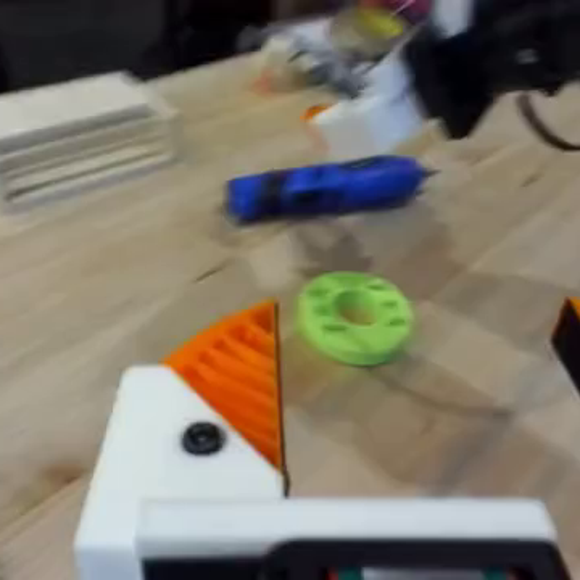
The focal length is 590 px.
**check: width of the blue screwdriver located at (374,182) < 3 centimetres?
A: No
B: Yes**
A

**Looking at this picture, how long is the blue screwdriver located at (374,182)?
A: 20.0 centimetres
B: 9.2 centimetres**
A

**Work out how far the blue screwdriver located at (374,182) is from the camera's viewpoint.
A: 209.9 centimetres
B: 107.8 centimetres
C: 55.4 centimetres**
C

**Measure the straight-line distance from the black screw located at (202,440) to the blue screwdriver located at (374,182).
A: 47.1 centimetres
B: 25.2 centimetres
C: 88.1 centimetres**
A

